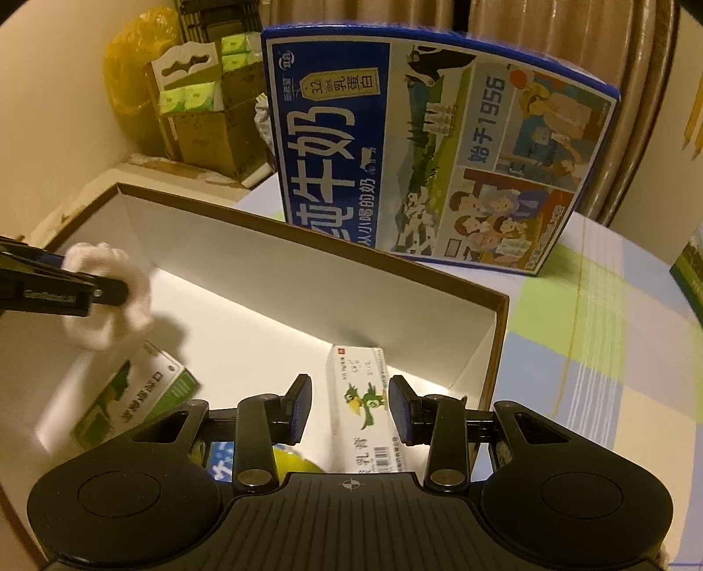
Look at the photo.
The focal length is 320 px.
what's the real distance the blue packet at (x=220, y=461) to the green bird at (x=360, y=404)
Approximately 9.8 cm
I need to know which of the green carton at (x=136, y=395) and the big blue milk case at (x=431, y=153) is farther from the camera.
The big blue milk case
Which object, the checked tablecloth at (x=593, y=351) or the spot at pixel (x=565, y=103), has more distance to the camera?
The checked tablecloth at (x=593, y=351)
The spot at pixel (x=271, y=274) is how far from the camera?
Approximately 23.5 cm
How much distance separates the camera from the blue packet at (x=220, y=461)?
Approximately 17.6 cm
How far from the camera would you say the green bird at (x=360, y=404) is?
Approximately 20.7 cm
At what distance from the camera does the spot at pixel (x=522, y=168) appear?
Approximately 23.1 cm
10 cm — is the spot at pixel (x=207, y=426) closer than that to the camera?
Yes
